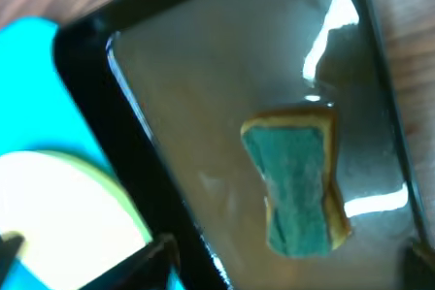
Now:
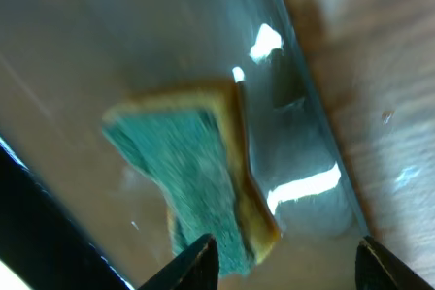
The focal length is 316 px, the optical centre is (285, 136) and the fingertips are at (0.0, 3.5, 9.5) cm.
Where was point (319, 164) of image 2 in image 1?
[388, 177]
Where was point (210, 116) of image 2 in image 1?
[319, 134]
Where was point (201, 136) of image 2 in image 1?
[311, 147]
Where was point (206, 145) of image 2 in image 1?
[312, 155]
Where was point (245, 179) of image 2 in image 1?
[329, 183]
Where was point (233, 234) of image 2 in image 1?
[318, 223]
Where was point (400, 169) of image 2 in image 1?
out of view
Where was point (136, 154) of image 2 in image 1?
[258, 156]
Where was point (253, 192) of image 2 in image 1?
[334, 193]
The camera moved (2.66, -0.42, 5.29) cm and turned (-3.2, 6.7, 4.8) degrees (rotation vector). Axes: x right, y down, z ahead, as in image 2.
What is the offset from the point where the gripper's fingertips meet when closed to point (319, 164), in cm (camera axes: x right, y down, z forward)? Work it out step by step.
Same point in image 1: (388, 177)
Lens distortion: small
With the camera's turn undone = (388, 177) rotated by (3.2, -6.7, -4.8) degrees = (350, 151)
Shift in x = 350 - 319 = 31 px
Pixels from centre = 350 - 285 = 65 px
Depth = (focal length * move right - pixels from centre * move ahead) / shift = (316 * 2.66 - 65 * 5.29) / 31 = (840.56 - 343.85) / 31 = 496.71 / 31 = 16.0 cm
Right of the camera = (x - centre x) * depth / focal length = (319 - 285) * 16.0 / 316 = 1.7 cm
Down from the camera = (y - centre y) * depth / focal length = (164 - 136) * 16.0 / 316 = 1.4 cm
From the fingertips = (right, down, depth) - fingertips = (1.7, 1.4, 16.0) - (0.0, 3.5, 9.5) = (1.7, -2.1, 6.5) cm
Would closing now pinch that exact spot? no
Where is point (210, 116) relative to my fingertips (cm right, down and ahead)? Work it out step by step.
Same point in image 1: (319, 134)
Lens distortion: small
With the camera's turn undone = (319, 134) rotated by (3.2, -6.7, -4.8) degrees = (281, 115)
Shift in x = 281 - 210 = 71 px
Pixels from centre = 281 - 285 = -4 px
Depth = (focal length * move right - pixels from centre * move ahead) / shift = (316 * 2.66 - (-4) * 5.29) / 71 = (840.56 - (-21.16)) / 71 = 861.72 / 71 = 12.1 cm
Right of the camera = (x - centre x) * depth / focal length = (210 - 285) * 12.1 / 316 = -2.9 cm
Down from the camera = (y - centre y) * depth / focal length = (116 - 136) * 12.1 / 316 = -0.8 cm
From the fingertips = (right, down, depth) - fingertips = (-2.9, -0.8, 12.1) - (0.0, 3.5, 9.5) = (-2.9, -4.3, 2.6) cm
Would closing now pinch that exact spot? no
